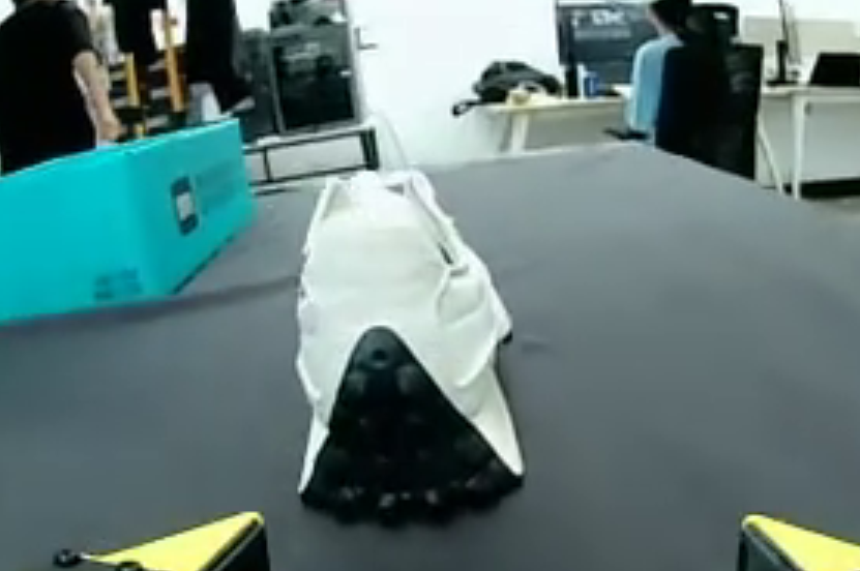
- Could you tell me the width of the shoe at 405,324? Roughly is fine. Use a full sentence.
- For the shoe at 405,324, the width is 8 cm.
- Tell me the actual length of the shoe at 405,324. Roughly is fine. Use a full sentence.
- The overall length of the shoe at 405,324 works out to 13 cm.
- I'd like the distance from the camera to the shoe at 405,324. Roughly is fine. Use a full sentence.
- In camera coordinates, the shoe at 405,324 has a depth of 23 cm.
